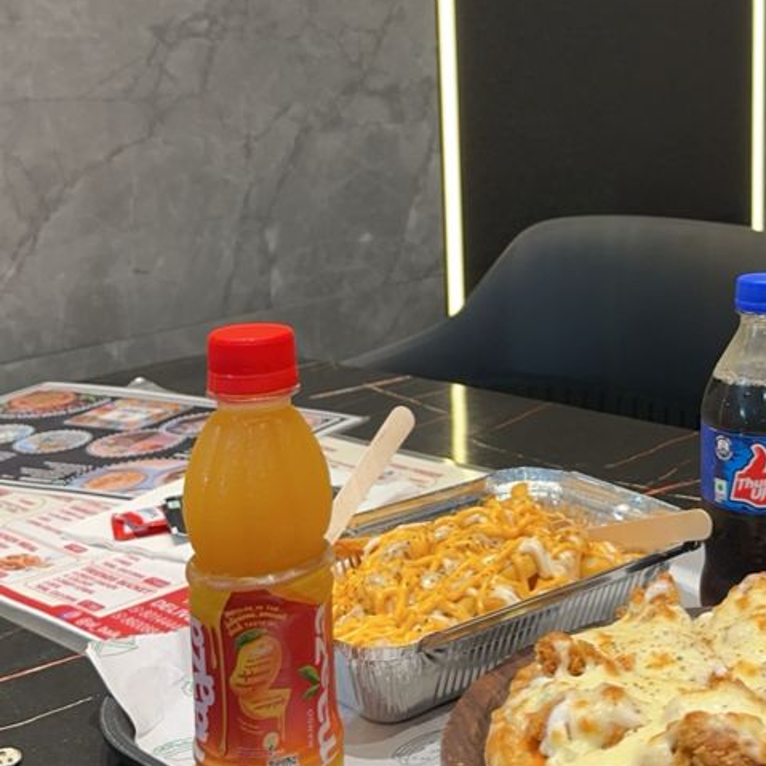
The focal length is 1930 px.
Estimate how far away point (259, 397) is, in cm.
67.8
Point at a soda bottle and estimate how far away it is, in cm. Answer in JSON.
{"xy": [261, 581], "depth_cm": 67.1}
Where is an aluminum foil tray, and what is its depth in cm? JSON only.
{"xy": [504, 627], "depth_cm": 74.0}
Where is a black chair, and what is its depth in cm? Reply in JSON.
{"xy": [614, 312], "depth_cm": 154.0}
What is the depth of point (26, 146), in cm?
148.7
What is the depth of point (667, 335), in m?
1.492
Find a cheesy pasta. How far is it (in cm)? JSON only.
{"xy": [461, 568], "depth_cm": 80.8}
